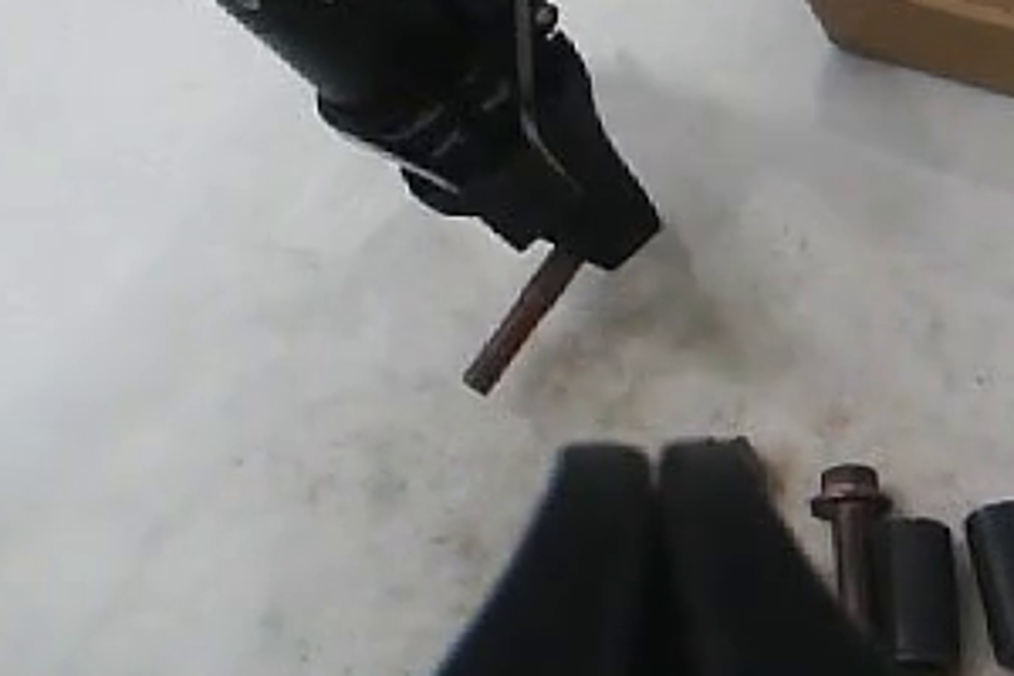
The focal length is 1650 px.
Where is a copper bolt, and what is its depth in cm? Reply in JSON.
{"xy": [556, 275], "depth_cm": 46.1}
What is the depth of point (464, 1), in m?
0.400
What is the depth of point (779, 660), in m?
0.086
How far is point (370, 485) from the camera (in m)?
0.474
